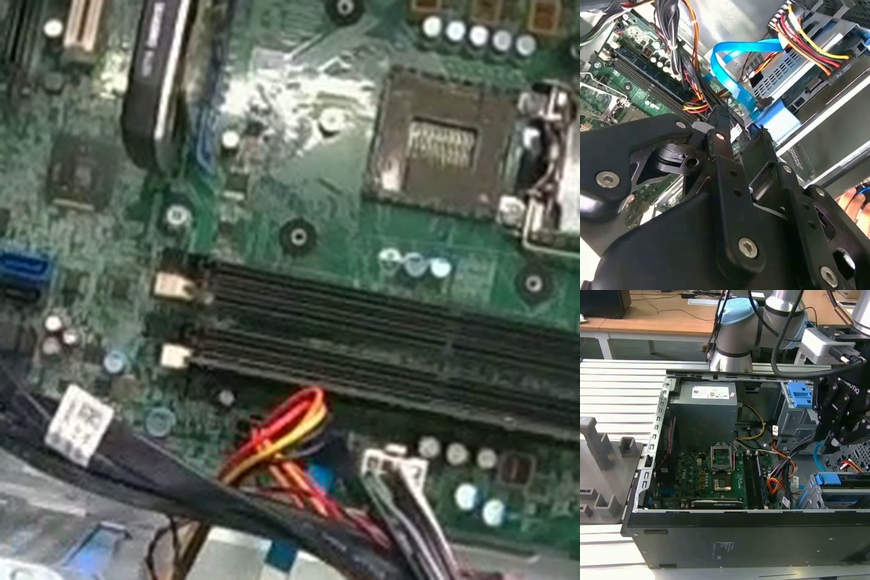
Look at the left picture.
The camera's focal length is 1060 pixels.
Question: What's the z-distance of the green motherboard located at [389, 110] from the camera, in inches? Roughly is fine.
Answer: 13 inches

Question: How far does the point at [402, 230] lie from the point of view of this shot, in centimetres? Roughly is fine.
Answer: 34 centimetres

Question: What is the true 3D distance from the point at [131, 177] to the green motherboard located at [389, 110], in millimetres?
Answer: 84 millimetres

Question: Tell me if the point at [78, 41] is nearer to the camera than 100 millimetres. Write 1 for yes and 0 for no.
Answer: 0

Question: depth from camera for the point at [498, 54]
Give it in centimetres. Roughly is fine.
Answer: 35 centimetres

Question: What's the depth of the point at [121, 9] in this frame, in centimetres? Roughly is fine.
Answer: 34 centimetres

